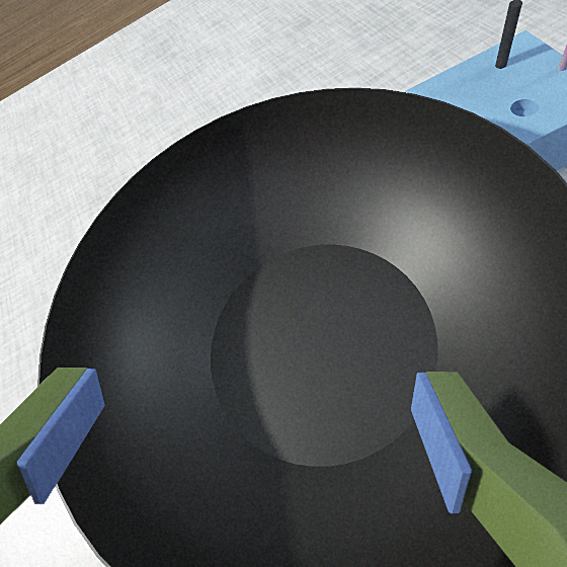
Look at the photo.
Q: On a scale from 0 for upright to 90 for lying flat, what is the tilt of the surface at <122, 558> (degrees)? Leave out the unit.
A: 3
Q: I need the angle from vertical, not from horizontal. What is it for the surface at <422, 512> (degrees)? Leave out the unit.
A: 43
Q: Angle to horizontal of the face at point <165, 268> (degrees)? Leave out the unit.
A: 49
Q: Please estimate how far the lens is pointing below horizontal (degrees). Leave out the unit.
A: 59
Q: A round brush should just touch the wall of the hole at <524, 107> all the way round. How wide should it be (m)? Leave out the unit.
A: 0.014
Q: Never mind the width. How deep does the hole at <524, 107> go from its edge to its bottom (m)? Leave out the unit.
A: 0.008
